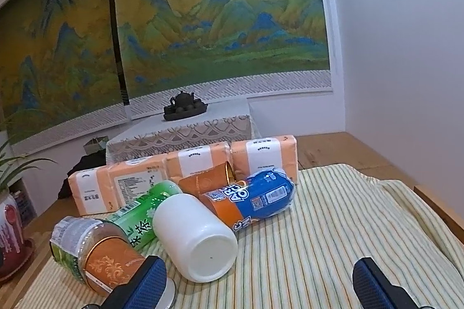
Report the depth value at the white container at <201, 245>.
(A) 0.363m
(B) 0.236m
B
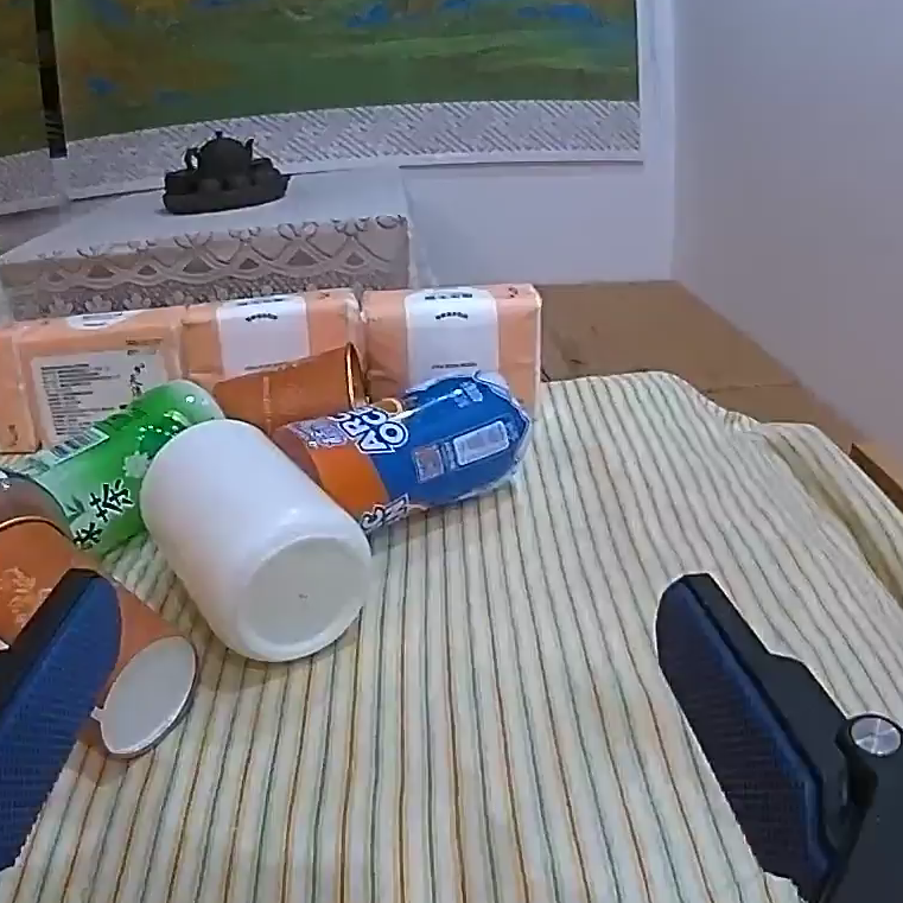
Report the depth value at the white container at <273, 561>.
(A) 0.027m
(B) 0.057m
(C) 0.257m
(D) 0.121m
C
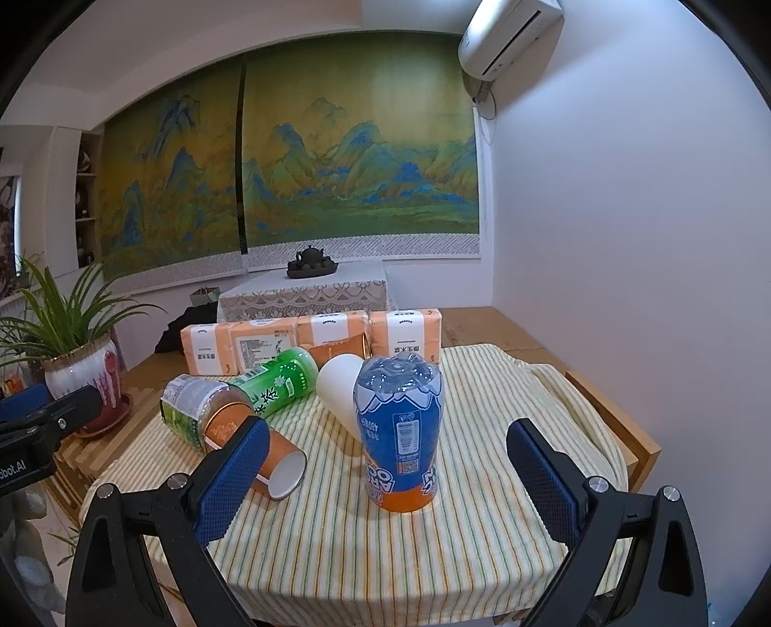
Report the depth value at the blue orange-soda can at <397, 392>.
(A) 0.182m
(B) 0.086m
A
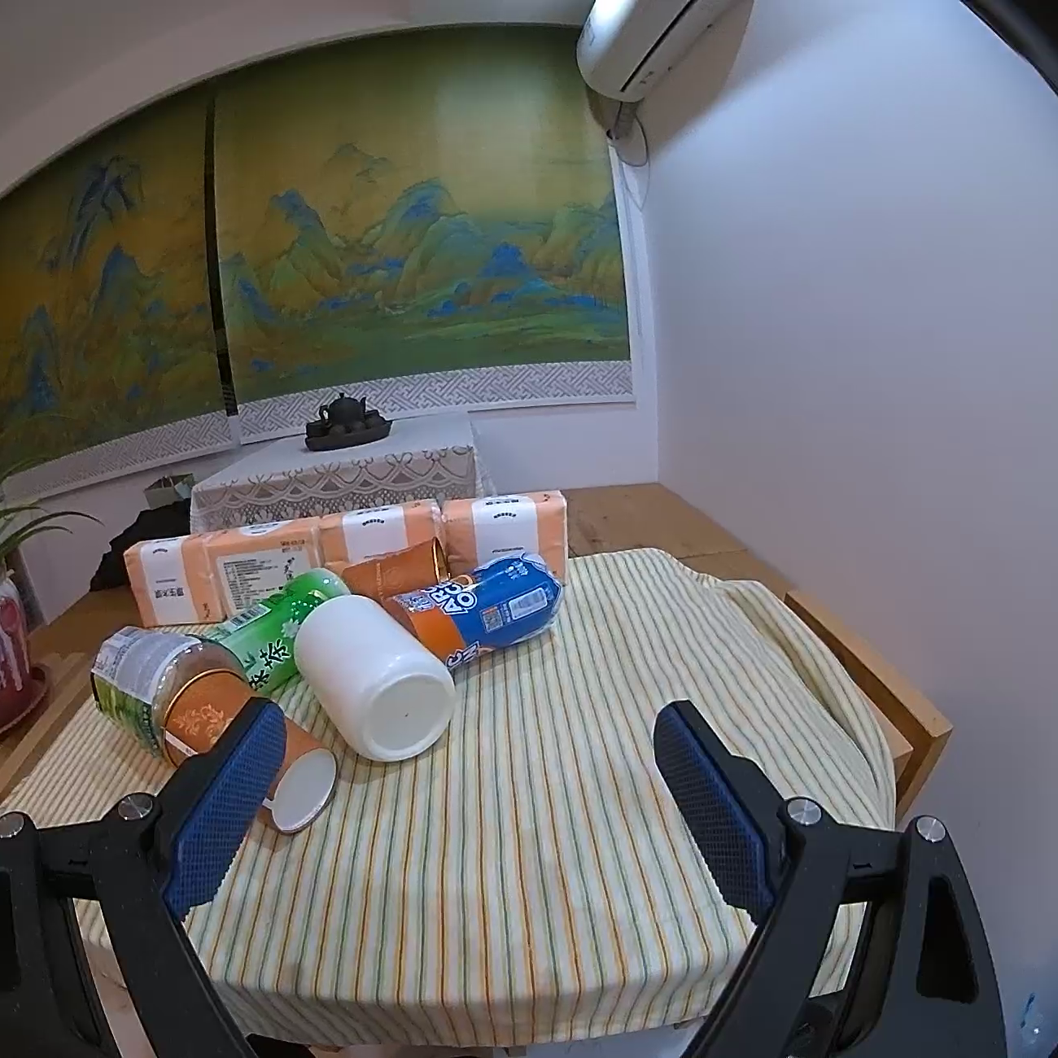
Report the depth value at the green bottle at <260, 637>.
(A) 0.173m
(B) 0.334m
B
